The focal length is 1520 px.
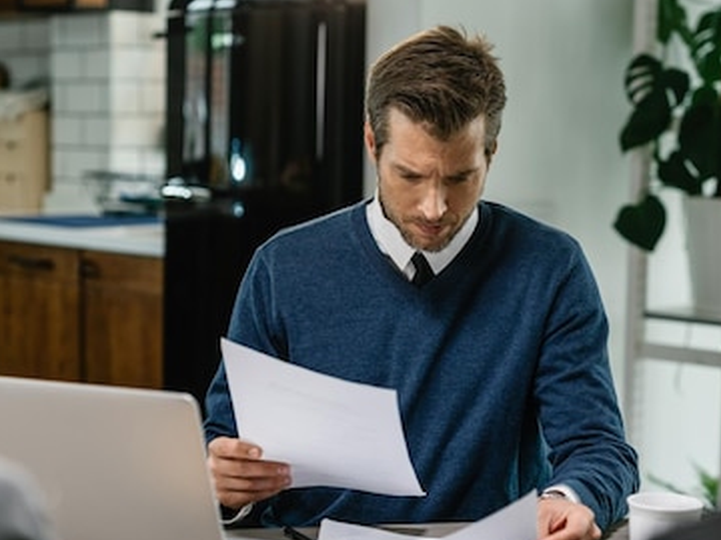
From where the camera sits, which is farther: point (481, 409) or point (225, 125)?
point (225, 125)

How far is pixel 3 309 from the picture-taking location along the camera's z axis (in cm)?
487

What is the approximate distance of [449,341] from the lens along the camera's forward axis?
2092 millimetres

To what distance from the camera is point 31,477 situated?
1.47 metres

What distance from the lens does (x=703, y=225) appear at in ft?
11.5

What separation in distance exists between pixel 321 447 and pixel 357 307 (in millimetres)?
472

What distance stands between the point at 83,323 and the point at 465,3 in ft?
5.43

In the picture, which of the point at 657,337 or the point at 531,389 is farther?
the point at 657,337

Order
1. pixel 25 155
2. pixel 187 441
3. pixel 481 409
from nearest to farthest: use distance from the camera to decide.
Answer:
pixel 187 441 < pixel 481 409 < pixel 25 155

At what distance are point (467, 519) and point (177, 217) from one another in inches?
78.4

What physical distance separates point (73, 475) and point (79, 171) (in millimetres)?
3797

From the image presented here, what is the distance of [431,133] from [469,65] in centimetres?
11

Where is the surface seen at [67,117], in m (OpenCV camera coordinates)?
(-0.99, -0.52, 5.16)

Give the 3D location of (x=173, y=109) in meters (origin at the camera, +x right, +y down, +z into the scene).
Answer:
(-0.48, -0.41, 3.90)

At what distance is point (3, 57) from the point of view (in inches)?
219

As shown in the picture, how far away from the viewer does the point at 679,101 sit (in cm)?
353

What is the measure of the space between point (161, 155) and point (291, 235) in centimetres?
296

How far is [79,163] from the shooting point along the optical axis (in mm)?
5147

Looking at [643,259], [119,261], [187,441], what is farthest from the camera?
[119,261]

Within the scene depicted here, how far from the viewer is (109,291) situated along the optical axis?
4392 mm

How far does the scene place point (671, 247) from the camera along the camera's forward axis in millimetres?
4010

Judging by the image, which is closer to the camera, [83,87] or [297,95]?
[297,95]

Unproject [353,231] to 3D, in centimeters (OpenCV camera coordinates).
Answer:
(-1, -6, 217)
